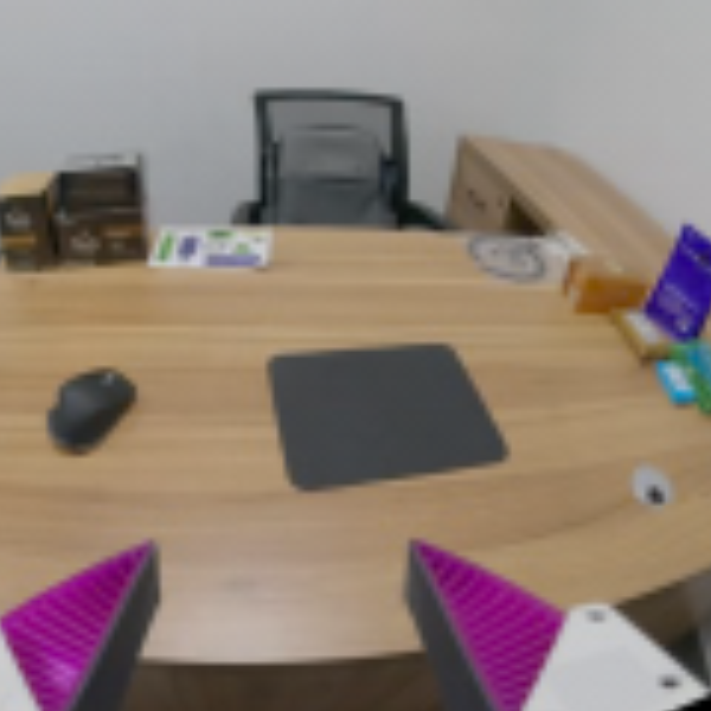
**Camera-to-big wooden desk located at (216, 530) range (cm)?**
45.8 centimetres, roughly.

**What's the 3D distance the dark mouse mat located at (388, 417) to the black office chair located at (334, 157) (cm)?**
approx 87.2 centimetres

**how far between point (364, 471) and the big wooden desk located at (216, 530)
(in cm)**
I get 16.6 centimetres.

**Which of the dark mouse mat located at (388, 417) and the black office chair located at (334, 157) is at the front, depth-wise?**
Should be the dark mouse mat.

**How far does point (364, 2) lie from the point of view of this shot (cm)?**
Point (364, 2) sits about 154.7 centimetres away.

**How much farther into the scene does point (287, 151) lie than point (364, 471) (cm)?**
Just about 66.9 centimetres.

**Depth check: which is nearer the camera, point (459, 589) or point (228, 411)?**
The closer one is point (459, 589).

